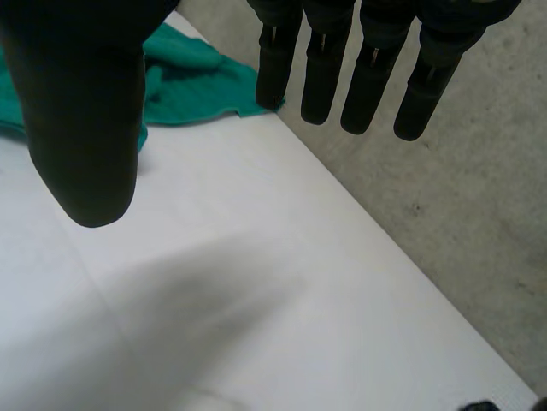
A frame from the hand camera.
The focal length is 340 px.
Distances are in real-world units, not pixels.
**Kindly provide the distance between the spot at pixel [426, 261] and the spot at pixel [352, 271].**
Approximately 0.245 m

**Seen from the camera, which is farther off, the spot at pixel [150, 93] or the spot at pixel [413, 205]?**
The spot at pixel [413, 205]

**How far is the spot at pixel [426, 261] from where the picture was taken?**
Approximately 0.629 m

**What's the camera's distance to the spot at pixel [199, 86]?**
Approximately 0.595 m

**Looking from the camera, how much further away is the spot at pixel [513, 303] than the spot at pixel [352, 271]?**
Approximately 0.098 m

